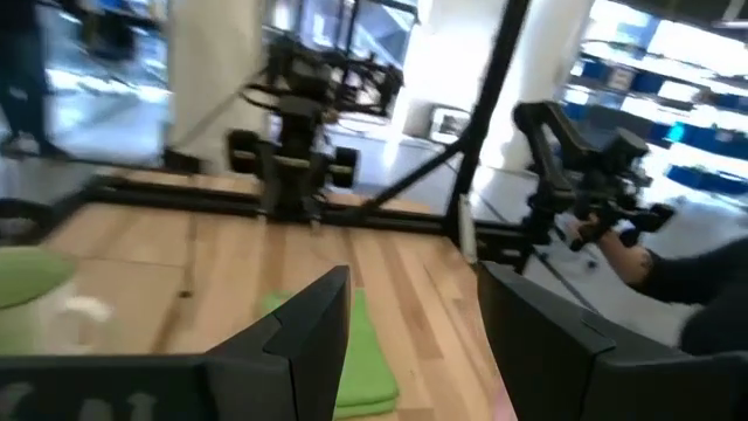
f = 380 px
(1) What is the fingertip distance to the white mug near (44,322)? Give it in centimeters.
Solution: 32.8 centimeters
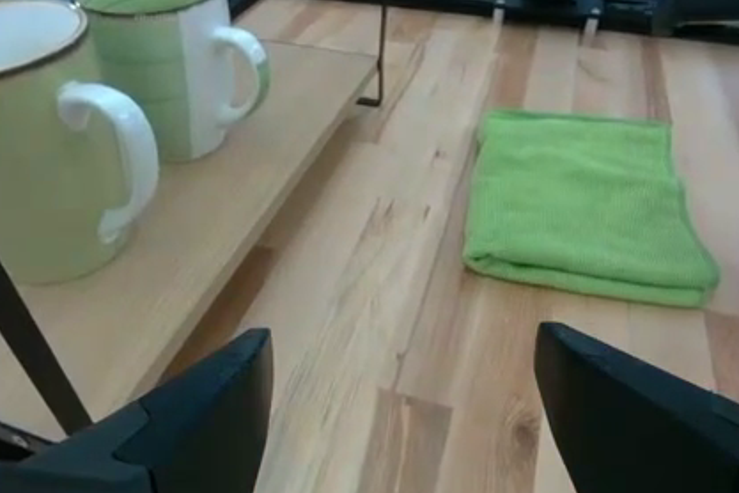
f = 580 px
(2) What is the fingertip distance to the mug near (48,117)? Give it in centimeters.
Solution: 21.0 centimeters
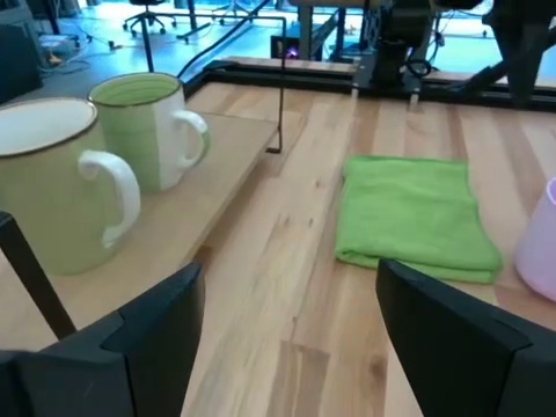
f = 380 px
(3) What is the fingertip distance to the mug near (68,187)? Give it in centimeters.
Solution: 21.3 centimeters
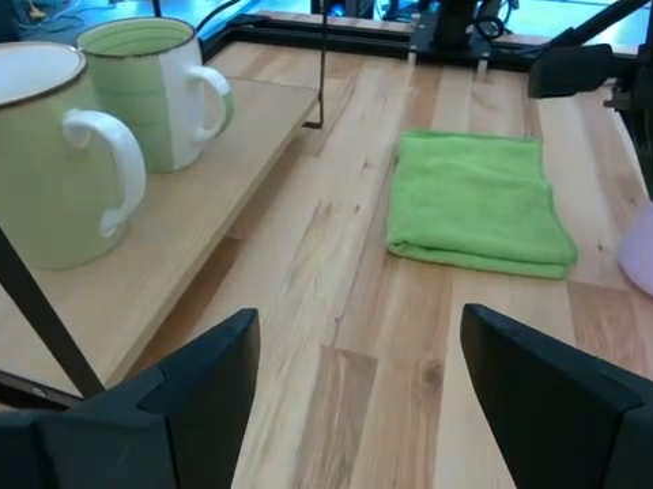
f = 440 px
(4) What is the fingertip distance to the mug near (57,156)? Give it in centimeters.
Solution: 21.8 centimeters
